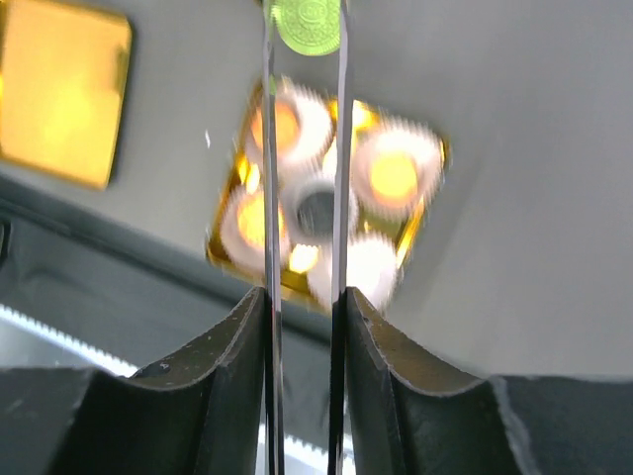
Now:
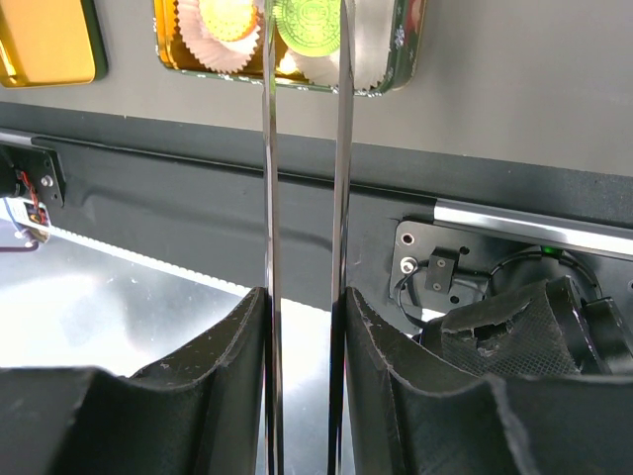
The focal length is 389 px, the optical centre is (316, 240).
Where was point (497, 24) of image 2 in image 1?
[430, 267]
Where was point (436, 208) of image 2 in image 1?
hidden
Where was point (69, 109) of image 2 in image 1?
[51, 196]
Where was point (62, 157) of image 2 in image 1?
[16, 231]
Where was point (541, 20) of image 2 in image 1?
[454, 275]
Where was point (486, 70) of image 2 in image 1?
[419, 291]
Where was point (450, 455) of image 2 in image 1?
on the gripper
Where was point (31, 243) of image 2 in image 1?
out of view
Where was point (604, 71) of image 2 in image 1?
[481, 313]
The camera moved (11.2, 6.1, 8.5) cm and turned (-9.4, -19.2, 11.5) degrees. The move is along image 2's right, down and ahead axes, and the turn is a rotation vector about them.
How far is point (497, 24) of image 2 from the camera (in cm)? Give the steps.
Same point in image 1: (430, 267)
Lens distortion: small
Without the rotation = (430, 267) rotated by (9.4, 19.2, -11.5) degrees = (592, 159)
Shift in y = 159 − 24 = 135 px
Pixels from centre = 159 − 240 = -81 px
Depth = (focal length × move down − pixels from centre × move ahead) / shift = (389 × 6.1 − (-81) × 8.5) / 135 = (2372.9 − (-688.5)) / 135 = 3061.4 / 135 = 22.7 cm
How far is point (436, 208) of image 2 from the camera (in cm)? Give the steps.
Same point in image 1: hidden, so can't triangulate
Estimated depth ≈ 27.4 cm
